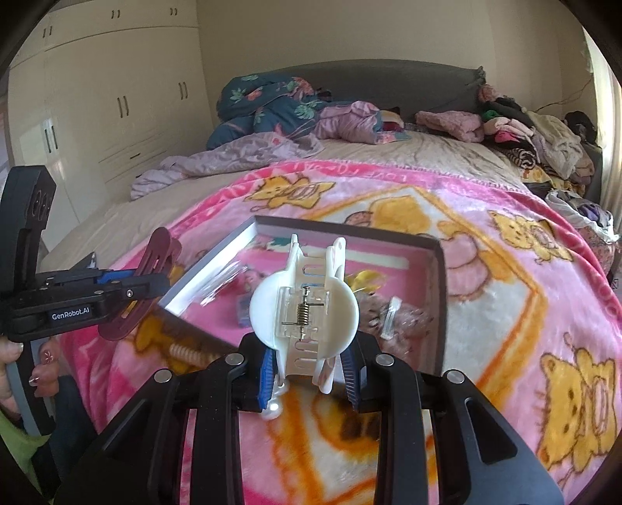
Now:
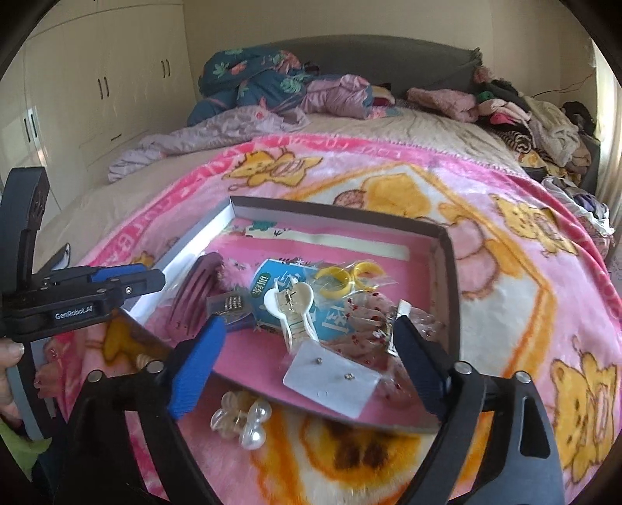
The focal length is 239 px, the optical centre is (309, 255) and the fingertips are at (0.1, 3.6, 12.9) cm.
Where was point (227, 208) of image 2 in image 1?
[251, 226]
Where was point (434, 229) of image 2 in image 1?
[431, 243]
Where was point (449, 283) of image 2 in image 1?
[440, 288]
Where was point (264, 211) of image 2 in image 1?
[284, 229]
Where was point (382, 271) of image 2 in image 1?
[384, 278]
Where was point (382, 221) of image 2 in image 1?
[386, 237]
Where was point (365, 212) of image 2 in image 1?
[371, 229]
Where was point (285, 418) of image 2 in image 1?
[300, 392]
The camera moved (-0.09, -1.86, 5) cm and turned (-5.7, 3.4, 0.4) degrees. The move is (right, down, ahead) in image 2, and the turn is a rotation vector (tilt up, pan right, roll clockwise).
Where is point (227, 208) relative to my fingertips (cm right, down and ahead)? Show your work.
In image 1: (251, 226)
Lens distortion: small
With the camera's turn undone = (251, 226) rotated by (5.7, -3.4, -0.4) degrees = (234, 201)
Disparity in x = 234 − 227 = 7 px, too small to triangulate
Depth ≈ 33.4 cm
Right of the camera ≈ -12.1 cm
Down from the camera ≈ -7.0 cm
From the fingertips = (right, down, depth) − fingertips = (-12.1, -7.0, 33.4) − (0.1, 3.6, 12.9) = (-12.2, -10.6, 20.5) cm
Between the fingers? no
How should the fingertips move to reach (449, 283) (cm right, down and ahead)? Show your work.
In image 1: (440, 288)
Lens distortion: large, but it has little effect on this depth
With the camera's turn undone = (440, 288) rotated by (5.7, -3.4, -0.4) degrees = (421, 263)
Disparity in x = 421 − 449 = -28 px
Pixels from centre = 421 − 309 = 112 px
Depth = (focal length × move right − pixels from centre × move ahead) / disparity = (239 × (-0.09) − 112 × 5) / (-28) = (-21.51 − 560) / (-28) = -581.51 / (-28) = 20.8 cm
Right of the camera ≈ 14.0 cm
Down from the camera ≈ 2.9 cm
From the fingertips = (right, down, depth) − fingertips = (14.0, 2.9, 20.8) − (0.1, 3.6, 12.9) = (13.9, -0.7, 7.9) cm
Between the fingers? no
